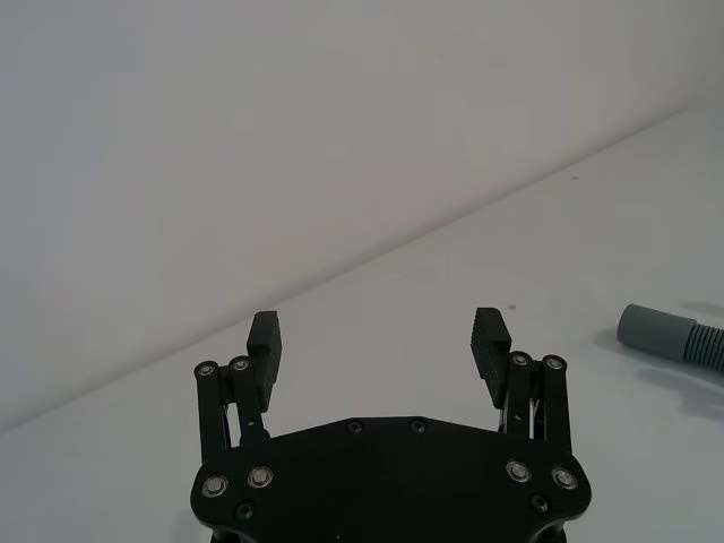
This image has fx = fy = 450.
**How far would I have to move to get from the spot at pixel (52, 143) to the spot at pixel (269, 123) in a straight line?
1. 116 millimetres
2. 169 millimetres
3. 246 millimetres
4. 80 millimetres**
2.

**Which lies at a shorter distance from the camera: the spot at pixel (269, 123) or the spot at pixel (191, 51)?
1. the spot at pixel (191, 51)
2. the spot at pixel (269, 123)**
1.

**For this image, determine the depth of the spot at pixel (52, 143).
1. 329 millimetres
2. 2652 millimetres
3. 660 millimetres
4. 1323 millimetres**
1.

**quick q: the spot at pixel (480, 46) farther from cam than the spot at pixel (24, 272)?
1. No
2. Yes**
2.

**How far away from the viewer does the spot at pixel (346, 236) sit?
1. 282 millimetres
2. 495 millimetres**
2.

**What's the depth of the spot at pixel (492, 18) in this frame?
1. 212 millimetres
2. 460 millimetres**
2.

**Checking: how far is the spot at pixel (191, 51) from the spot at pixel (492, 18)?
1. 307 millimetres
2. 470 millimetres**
1.

